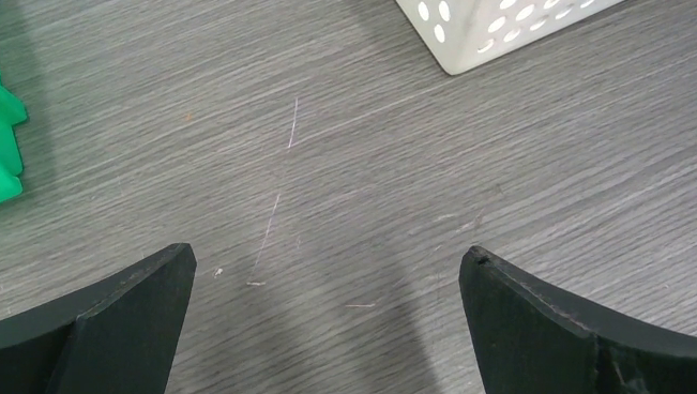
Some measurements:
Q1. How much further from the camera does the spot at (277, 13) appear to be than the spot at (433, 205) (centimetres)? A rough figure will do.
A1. 4 centimeters

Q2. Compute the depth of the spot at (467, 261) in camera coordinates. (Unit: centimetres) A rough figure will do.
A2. 15 centimeters

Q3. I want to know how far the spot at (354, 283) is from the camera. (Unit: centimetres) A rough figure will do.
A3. 20 centimeters

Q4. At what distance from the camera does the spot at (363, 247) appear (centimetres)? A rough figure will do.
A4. 21 centimeters

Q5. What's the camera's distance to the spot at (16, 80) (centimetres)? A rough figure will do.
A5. 24 centimeters

